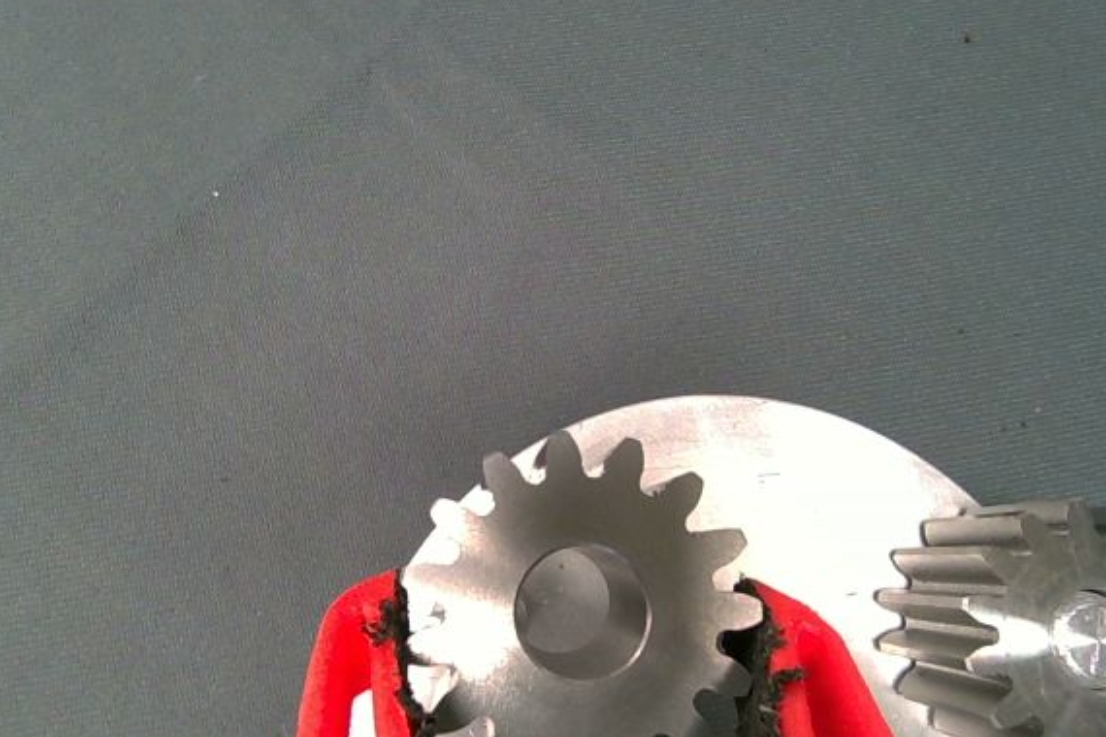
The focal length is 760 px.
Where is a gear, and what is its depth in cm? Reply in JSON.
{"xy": [604, 555], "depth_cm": 8.8}
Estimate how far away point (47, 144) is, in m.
0.151
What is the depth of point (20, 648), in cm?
13.5
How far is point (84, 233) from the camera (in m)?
0.148
